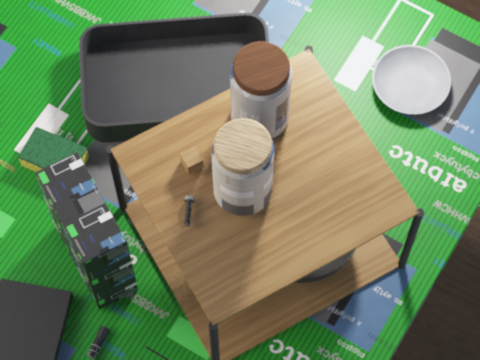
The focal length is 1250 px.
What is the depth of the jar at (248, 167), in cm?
160.4
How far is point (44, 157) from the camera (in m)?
1.952
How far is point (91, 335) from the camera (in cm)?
187.0
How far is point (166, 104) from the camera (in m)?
2.023
